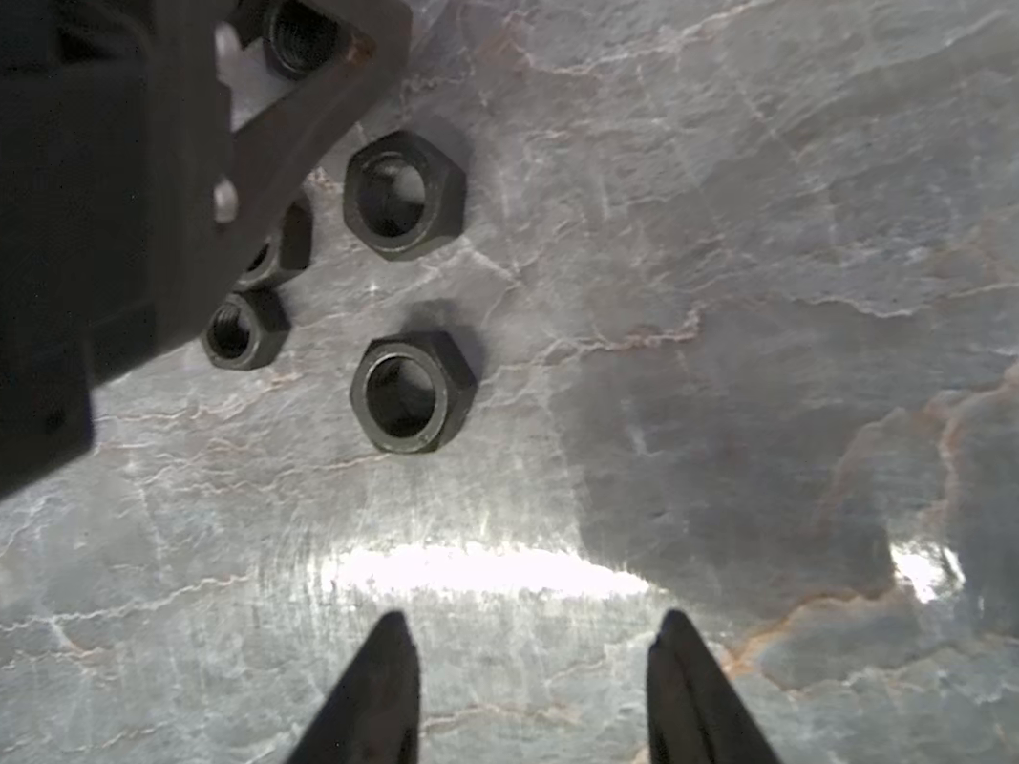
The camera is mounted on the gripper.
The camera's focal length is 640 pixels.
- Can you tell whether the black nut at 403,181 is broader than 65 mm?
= No.
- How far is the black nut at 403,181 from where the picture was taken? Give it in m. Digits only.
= 0.147
